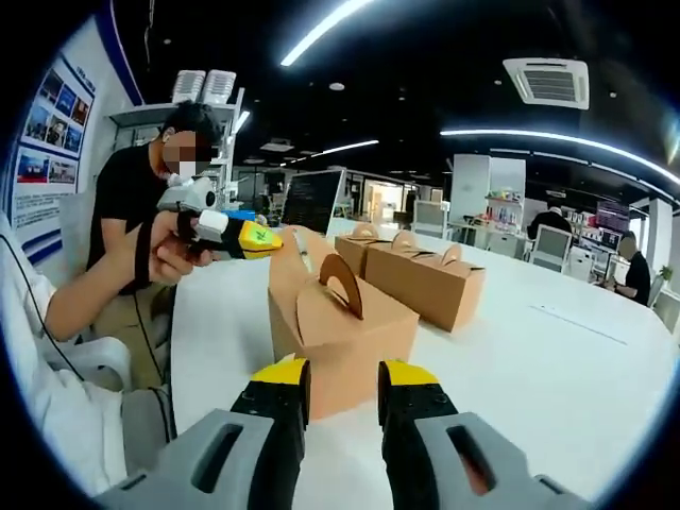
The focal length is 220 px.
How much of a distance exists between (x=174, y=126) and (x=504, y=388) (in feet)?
3.278

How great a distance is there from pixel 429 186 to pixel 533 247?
3593 mm

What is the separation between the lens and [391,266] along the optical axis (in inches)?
14.43

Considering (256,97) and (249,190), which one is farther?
(249,190)

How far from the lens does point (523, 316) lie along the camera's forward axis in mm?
314

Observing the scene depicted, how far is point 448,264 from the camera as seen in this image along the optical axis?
1.037 ft

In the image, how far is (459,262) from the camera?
0.323 metres

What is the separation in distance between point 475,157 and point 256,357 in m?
5.884

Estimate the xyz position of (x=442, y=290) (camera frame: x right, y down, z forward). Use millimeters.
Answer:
(138, 48, 289)

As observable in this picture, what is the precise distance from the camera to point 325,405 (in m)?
0.142

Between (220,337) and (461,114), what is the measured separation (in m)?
4.202

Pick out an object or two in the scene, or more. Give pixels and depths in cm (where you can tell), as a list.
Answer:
- brown paper box (340, 329): 14.1 cm
- person (128, 202)
- white table (553, 361)

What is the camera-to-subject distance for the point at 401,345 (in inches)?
6.27

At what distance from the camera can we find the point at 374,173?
516.6cm

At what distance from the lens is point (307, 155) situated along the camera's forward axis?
5286 millimetres

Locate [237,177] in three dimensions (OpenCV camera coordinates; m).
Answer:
(-2.914, -2.149, 5.358)

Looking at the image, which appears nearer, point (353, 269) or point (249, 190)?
point (353, 269)

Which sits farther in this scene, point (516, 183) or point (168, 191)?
point (516, 183)
